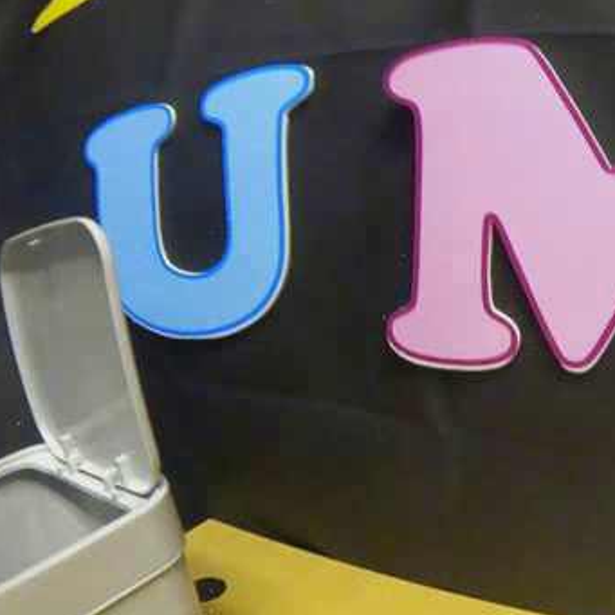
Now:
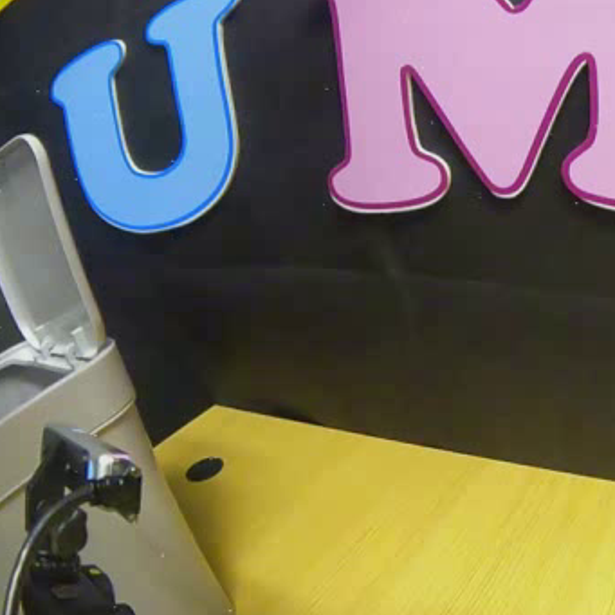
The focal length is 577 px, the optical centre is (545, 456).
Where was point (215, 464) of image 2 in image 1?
[217, 585]
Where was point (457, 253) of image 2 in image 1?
[511, 416]
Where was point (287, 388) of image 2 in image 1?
[299, 517]
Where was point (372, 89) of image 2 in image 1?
[449, 231]
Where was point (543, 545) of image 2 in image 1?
out of view
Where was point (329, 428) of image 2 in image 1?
[336, 560]
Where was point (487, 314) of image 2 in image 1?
[532, 474]
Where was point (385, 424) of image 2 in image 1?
[400, 564]
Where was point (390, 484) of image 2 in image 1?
out of view
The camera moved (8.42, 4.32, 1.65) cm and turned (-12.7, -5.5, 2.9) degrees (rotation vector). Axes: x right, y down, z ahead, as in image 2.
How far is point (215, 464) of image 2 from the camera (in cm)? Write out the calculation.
Match in image 1: (217, 585)
Lens distortion: too large to triangulate
Depth ≈ 62.7 cm
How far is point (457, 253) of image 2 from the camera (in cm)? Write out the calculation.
Match in image 1: (511, 416)
Lens distortion: too large to triangulate
Depth ≈ 43.6 cm
